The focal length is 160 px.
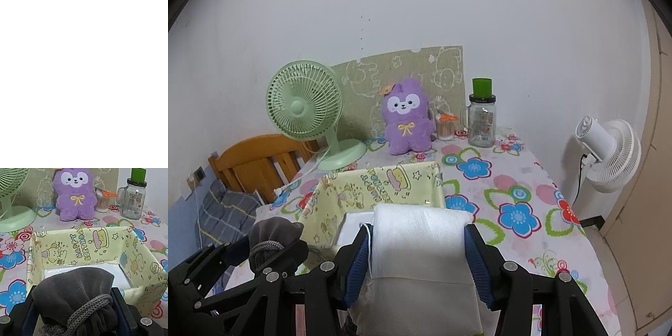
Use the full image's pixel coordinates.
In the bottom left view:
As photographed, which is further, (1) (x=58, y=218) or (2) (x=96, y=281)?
(1) (x=58, y=218)

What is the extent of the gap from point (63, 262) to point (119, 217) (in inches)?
13.26

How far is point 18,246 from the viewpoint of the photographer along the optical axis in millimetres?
402

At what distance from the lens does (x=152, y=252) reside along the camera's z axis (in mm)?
413

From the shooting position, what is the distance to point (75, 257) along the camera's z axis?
0.32 m

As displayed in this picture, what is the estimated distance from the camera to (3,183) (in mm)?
341

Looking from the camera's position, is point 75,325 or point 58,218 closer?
point 75,325

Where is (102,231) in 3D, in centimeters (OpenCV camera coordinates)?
(3.6, -3.8, 30.4)

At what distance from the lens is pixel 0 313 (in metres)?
0.24

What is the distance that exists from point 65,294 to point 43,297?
0.01m

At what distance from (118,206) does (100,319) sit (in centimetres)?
62.0

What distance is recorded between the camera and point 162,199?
0.68m

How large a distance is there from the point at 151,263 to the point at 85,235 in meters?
0.13

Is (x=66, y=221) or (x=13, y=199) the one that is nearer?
(x=66, y=221)

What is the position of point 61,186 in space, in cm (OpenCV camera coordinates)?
(-7.0, -21.3, 49.0)

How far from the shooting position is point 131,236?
301mm

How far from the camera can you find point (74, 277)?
0.336ft
